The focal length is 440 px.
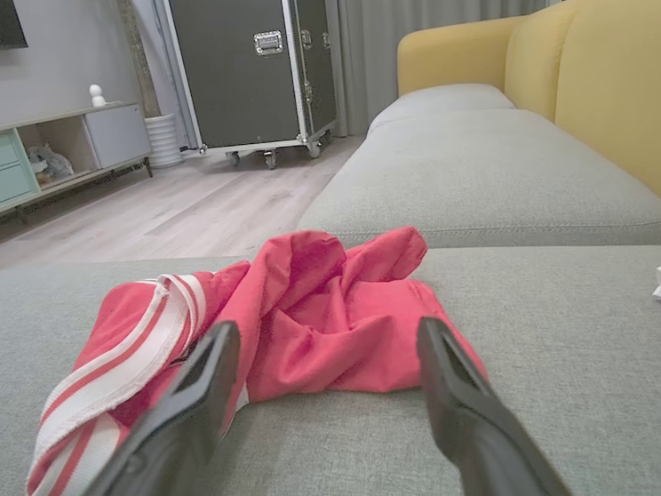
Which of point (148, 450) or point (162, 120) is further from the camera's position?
point (162, 120)

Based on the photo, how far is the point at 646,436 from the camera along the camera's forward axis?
202 mm

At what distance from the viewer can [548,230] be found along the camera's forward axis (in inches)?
23.39

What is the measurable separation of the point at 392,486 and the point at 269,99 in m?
2.716

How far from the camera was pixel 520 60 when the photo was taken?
208.1 cm

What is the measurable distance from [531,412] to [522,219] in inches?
17.11

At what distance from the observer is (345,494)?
0.191 metres

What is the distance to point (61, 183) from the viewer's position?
7.949ft

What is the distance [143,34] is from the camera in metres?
3.442

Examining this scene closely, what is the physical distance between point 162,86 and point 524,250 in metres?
3.780

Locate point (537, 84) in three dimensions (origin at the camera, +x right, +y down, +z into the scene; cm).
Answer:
(75.6, -59.3, 168.1)

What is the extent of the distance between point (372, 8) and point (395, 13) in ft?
0.577

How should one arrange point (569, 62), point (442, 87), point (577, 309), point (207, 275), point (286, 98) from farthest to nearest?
point (286, 98)
point (442, 87)
point (569, 62)
point (577, 309)
point (207, 275)

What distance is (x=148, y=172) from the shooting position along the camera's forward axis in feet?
10.387

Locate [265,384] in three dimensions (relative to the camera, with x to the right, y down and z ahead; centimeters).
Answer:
(-3.8, 7.9, 24.6)

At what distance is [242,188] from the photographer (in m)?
2.503

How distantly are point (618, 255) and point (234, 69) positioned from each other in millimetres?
2627

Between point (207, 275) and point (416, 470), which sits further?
point (207, 275)

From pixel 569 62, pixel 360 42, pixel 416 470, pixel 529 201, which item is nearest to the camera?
pixel 416 470

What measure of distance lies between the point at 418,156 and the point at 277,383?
72.4 cm

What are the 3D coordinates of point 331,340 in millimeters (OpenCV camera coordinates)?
(1, 53, 244)

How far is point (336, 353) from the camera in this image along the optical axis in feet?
0.781

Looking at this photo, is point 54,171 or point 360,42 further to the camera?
point 360,42
